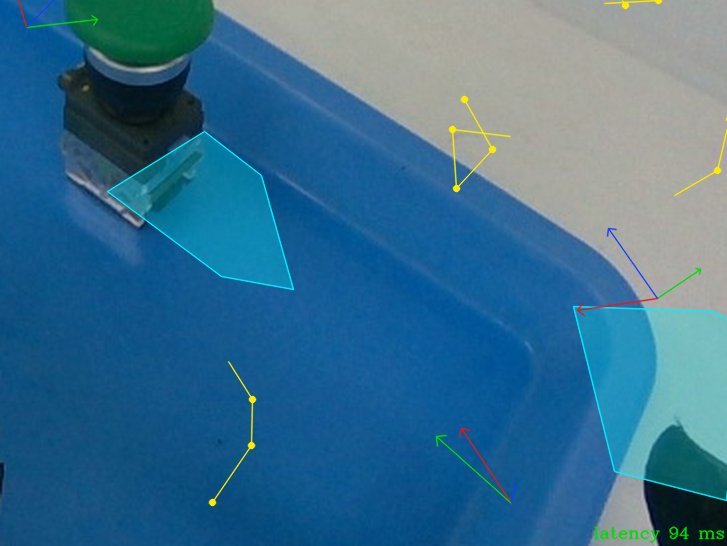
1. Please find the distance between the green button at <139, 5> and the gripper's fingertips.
140 millimeters
